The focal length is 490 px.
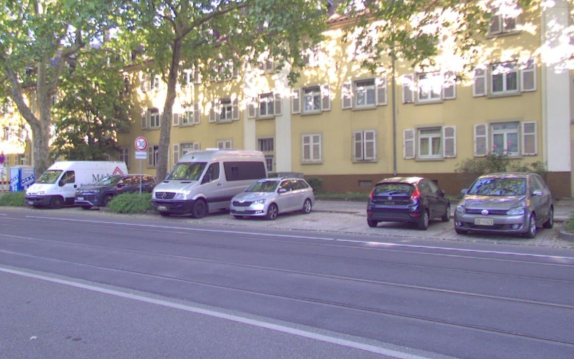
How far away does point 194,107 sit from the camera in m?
35.4

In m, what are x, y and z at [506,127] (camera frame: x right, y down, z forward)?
(10.51, -2.52, 25.87)

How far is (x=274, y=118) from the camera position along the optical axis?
32.0 m

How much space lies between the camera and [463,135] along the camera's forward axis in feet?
87.1

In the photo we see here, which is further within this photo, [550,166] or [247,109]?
[247,109]

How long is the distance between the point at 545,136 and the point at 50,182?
23.4 meters

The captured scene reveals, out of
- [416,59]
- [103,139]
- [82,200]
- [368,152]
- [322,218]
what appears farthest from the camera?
[103,139]

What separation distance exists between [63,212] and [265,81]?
51.4ft

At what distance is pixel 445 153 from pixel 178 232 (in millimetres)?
17972

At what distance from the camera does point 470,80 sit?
26.3 meters

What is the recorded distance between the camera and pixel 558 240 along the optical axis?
12.5 metres

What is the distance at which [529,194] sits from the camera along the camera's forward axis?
13.5 metres

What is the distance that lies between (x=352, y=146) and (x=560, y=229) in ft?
50.6

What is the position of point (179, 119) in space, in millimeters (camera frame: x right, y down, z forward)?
(-8061, -4367, 36131)

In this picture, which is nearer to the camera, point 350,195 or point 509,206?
point 509,206

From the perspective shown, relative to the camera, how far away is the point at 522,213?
41.8 ft

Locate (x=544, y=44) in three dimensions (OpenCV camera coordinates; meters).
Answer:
(11.73, -6.08, 24.76)

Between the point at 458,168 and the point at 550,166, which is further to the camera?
the point at 458,168

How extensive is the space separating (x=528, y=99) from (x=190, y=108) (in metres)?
21.4

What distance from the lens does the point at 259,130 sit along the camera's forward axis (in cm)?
3249

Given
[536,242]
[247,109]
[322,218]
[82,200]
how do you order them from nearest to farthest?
1. [536,242]
2. [322,218]
3. [82,200]
4. [247,109]

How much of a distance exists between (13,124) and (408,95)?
39.5 m

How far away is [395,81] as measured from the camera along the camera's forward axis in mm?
28176
